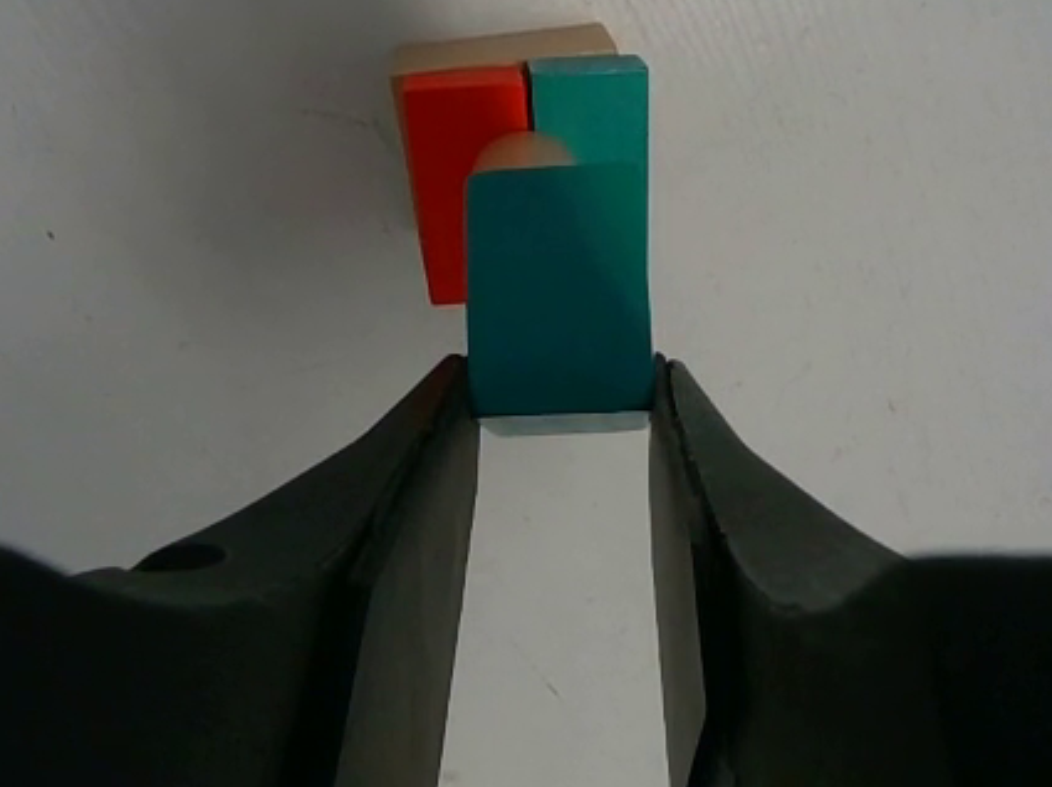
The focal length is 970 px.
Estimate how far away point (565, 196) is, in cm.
13.6
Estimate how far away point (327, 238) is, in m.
0.25
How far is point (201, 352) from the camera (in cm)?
25.5
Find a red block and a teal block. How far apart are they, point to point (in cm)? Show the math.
Red block: at (454, 112), depth ≈ 20.0 cm
Teal block: at (560, 236), depth ≈ 13.5 cm
Gap across the image ≈ 3.7 cm
Depth gap = 20.0 − 13.5 = 6.5 cm
Total distance = √(gap across the image² + depth gap²) = √(3.7² + 6.5²) = 7.5 cm
